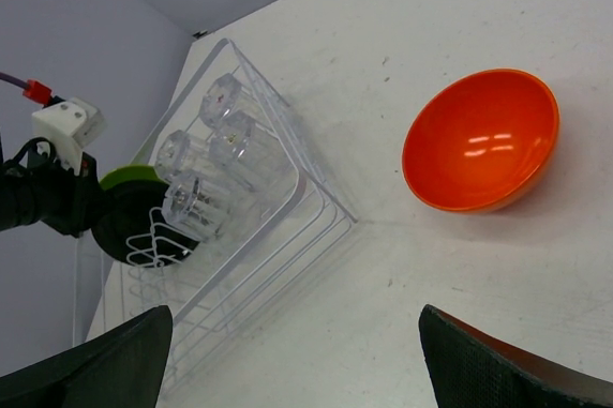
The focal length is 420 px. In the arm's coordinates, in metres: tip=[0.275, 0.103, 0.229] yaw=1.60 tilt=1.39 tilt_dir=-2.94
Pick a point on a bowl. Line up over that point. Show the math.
Bowl: pixel (479, 144)
Where the gripper would land: (507, 370)
Offset right in the image ≈ 0.023 m (as if seen from straight overhead; perspective puts the point's pixel left of the landing spot)
Offset up in the image ≈ 0.167 m
Image right, in the arm's axes = (cos(yaw), sin(yaw)) = (cos(1.60), sin(1.60)) = (-0.029, 1.000)
Image up, in the arm's axes = (-sin(yaw), cos(yaw)) = (-1.000, -0.029)
Move = offset right * image right + offset up * image up = 0.023 * (-0.029, 1.000) + 0.167 * (-1.000, -0.029) = (-0.168, 0.018) m
New position = tip + move = (0.275, 0.103) + (-0.168, 0.018) = (0.107, 0.121) m
Distance to move = sqrt((-0.168)^2 + 0.018^2) = 0.169 m
Lined up before the move (within 0.02 m)? 0.169 >= 0.02, so no
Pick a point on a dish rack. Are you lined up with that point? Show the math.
Dish rack: pixel (274, 248)
Where the gripper would land: (507, 370)
Offset right in the image ≈ -0.232 m
Offset up in the image ≈ 0.167 m
Image right, in the arm's axes = (cos(yaw), sin(yaw)) = (cos(1.60), sin(1.60)) = (-0.029, 1.000)
Image up, in the arm's axes = (-sin(yaw), cos(yaw)) = (-1.000, -0.029)
Move = offset right * image right + offset up * image up = -0.232 * (-0.029, 1.000) + 0.167 * (-1.000, -0.029) = (-0.160, -0.237) m
New position = tip + move = (0.275, 0.103) + (-0.160, -0.237) = (0.115, -0.134) m
Distance to move = sqrt((-0.160)^2 + (-0.237)^2) = 0.286 m
Lined up (within 0.02 m)? 0.286 >= 0.02, so no
